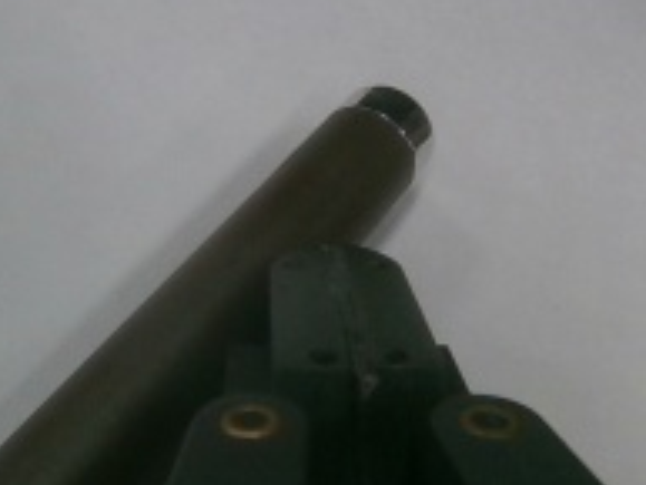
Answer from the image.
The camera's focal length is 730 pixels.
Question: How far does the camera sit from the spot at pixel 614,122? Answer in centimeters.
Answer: 17.2 centimeters

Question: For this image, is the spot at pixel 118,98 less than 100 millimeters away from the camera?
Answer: no

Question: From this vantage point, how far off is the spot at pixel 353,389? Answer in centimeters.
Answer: 7.3 centimeters

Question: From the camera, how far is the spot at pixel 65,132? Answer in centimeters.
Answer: 12.4 centimeters

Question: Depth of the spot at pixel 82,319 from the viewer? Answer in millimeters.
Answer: 107 millimeters

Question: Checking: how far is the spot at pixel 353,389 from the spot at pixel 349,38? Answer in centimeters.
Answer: 10.5 centimeters

